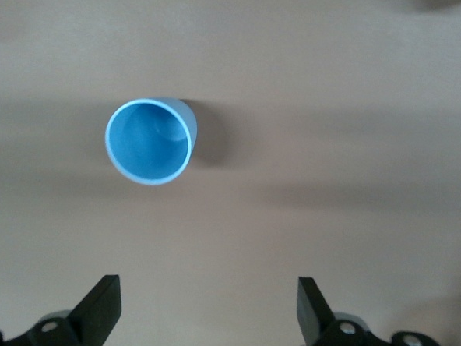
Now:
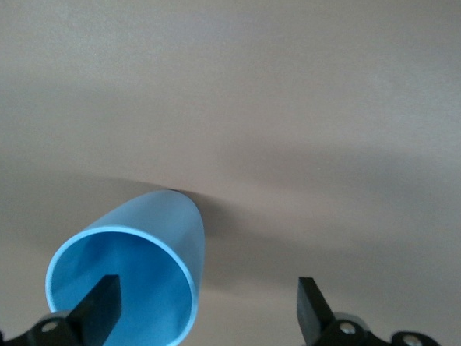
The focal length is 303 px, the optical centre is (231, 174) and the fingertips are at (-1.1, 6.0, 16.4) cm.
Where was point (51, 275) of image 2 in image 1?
[110, 130]
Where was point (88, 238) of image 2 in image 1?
[131, 108]
